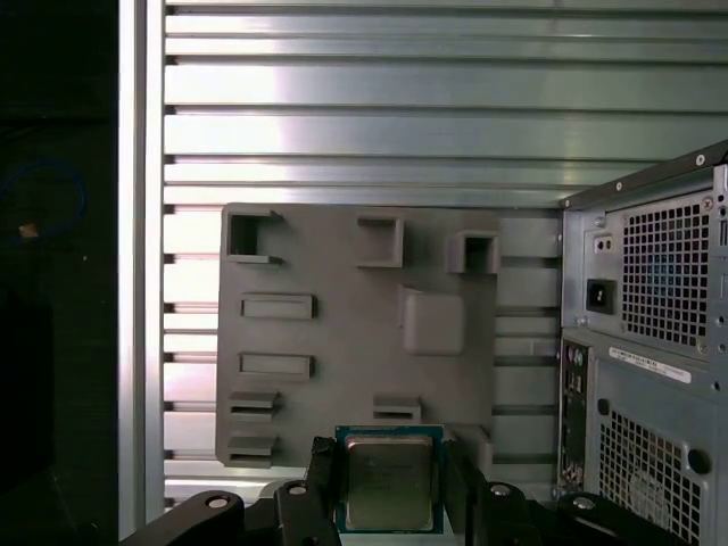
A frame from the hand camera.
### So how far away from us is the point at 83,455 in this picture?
about 1212 mm

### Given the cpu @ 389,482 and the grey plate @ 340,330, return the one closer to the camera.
the cpu

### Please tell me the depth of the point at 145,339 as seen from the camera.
about 365 mm

